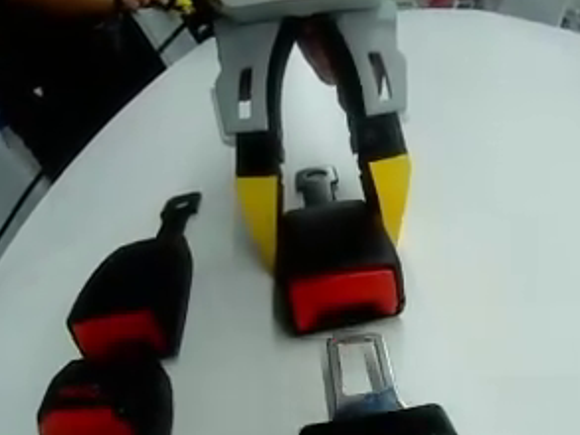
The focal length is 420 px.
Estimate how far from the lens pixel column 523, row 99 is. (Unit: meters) 0.375 meters
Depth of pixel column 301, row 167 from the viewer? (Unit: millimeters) 315 millimeters
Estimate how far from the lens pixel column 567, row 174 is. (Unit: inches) 9.6 inches
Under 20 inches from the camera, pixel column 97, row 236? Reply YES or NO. YES
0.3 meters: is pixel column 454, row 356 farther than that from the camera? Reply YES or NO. NO
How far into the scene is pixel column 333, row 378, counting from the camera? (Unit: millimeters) 149 millimeters
